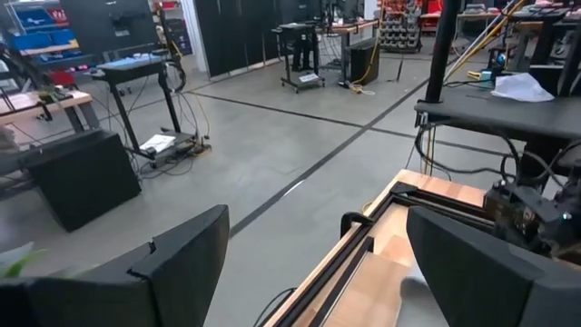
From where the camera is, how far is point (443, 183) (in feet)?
2.825

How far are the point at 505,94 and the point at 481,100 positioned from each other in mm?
88

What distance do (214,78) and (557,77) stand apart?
5271 mm

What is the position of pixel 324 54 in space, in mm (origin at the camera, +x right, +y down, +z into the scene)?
(543, -1926, 5073)

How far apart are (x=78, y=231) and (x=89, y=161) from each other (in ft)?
1.748

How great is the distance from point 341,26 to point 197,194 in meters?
3.205

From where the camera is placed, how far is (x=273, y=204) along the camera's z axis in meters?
2.212

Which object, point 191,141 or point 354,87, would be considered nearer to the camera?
point 191,141

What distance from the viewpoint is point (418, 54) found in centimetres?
556.9

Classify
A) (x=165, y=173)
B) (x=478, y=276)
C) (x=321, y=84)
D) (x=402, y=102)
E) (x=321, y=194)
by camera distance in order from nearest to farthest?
(x=478, y=276)
(x=321, y=194)
(x=165, y=173)
(x=402, y=102)
(x=321, y=84)

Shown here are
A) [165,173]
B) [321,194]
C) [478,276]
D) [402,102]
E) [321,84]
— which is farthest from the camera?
[321,84]

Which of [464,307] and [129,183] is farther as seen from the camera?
[129,183]

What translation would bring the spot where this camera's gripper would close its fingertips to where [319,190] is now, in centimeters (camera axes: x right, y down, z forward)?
(19.4, 16.8, 220.5)

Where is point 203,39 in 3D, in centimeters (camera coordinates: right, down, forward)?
(-153.4, -217.9, 502.6)

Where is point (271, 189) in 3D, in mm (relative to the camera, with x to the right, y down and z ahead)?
(-172, 186, 2389)

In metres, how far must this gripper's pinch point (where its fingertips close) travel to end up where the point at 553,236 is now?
0.357

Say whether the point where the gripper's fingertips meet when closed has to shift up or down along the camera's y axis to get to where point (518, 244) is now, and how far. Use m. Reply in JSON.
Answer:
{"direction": "down", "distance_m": 0.079}

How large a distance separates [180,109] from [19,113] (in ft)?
7.264

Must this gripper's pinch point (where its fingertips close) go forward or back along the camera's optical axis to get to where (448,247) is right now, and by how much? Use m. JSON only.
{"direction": "back", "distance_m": 0.027}

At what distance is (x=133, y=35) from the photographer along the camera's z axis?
2.475m

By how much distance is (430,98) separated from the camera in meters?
1.050

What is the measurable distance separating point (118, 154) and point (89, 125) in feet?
1.344

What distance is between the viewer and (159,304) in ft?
0.203

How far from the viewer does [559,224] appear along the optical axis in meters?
0.318

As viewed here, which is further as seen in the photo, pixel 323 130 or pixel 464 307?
pixel 323 130

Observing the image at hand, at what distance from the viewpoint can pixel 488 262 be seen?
0.068 meters

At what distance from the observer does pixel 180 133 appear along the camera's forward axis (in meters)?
3.174
